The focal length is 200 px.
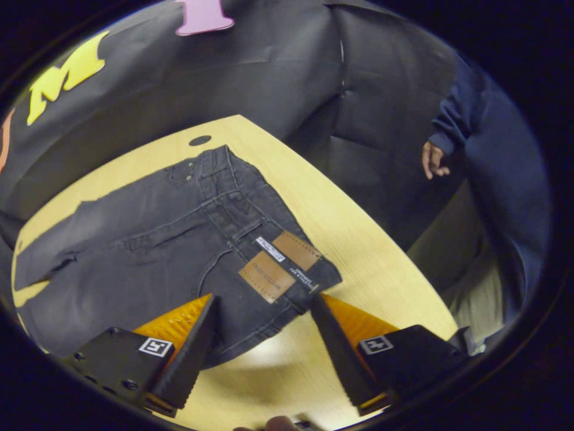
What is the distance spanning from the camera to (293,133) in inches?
23.52

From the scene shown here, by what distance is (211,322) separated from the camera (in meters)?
0.111

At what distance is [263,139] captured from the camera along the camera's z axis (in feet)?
1.163

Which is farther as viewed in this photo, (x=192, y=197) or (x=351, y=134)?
(x=351, y=134)

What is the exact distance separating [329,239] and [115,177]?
454 mm

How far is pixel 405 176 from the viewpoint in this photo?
0.595 m

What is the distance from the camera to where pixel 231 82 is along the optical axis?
40.9cm

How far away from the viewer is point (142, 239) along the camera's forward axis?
180mm

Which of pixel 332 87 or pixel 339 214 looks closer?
pixel 339 214

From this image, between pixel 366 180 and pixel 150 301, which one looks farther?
pixel 366 180

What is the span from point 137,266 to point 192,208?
105mm

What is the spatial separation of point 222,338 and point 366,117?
2.415 ft

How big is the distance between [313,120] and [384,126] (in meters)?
0.249

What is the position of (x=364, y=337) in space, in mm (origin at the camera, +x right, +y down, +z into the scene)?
(43, 70, 75)

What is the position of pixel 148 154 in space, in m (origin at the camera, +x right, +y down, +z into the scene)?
(-0.324, -0.170, 0.349)

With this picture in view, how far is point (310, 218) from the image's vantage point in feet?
0.712

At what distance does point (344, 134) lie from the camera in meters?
0.647

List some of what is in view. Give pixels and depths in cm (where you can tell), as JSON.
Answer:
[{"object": "dark blue sleeve", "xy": [483, 137]}, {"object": "dark grey denim jeans", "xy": [160, 239], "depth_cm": 18.3}]
